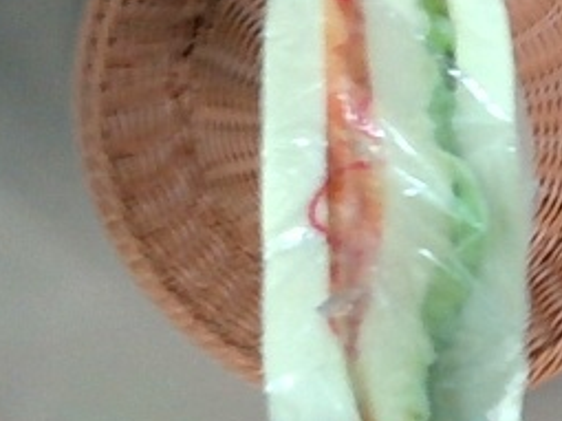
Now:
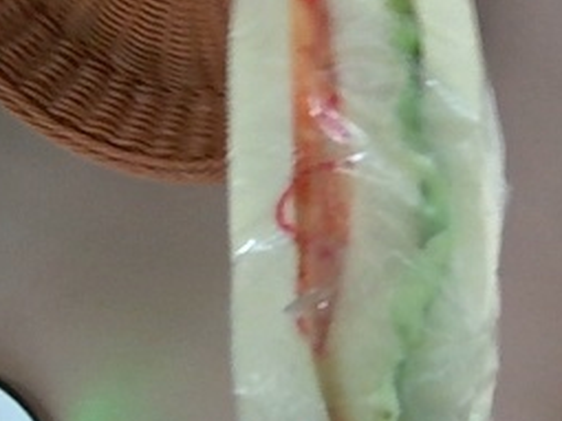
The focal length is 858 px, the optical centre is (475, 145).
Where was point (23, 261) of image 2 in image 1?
[45, 355]
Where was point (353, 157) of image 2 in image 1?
moved
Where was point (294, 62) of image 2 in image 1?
moved
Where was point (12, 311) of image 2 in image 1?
[10, 396]
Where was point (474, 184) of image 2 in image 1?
moved
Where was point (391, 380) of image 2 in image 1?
moved
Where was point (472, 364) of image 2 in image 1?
moved
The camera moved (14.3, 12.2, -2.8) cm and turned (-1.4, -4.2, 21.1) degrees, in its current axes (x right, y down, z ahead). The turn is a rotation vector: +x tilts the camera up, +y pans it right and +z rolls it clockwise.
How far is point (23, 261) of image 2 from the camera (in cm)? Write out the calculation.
Match in image 1: (45, 355)
Lens distortion: small
Without the rotation = (45, 355) rotated by (1.4, 4.2, -21.1) degrees = (218, 452)
Parallax in x = 218 - 23 = 195 px
Pixels from centre = 218 - 475 = -257 px
Depth = (focal length * move right - pixels from centre * move ahead) / parallax = (858 * 14.3 - (-257) * (-2.8)) / 195 = (12269.4 - 719.6) / 195 = 11549.8 / 195 = 59.2 cm
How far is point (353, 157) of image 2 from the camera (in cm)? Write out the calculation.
Match in image 1: it moved, so can't triangulate
Depth by eye ~ 14.9 cm
